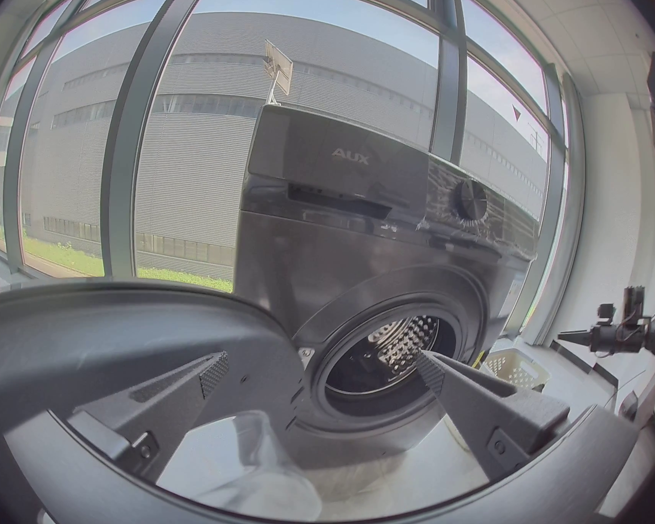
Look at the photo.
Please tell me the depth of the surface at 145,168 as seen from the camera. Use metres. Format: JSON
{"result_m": 0.638}
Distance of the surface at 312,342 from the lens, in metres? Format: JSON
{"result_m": 0.277}
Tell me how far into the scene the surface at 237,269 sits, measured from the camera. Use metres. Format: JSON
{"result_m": 0.219}
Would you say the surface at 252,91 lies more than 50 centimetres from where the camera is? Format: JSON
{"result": true}
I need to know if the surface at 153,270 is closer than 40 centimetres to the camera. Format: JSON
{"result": false}
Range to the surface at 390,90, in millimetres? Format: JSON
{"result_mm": 746}
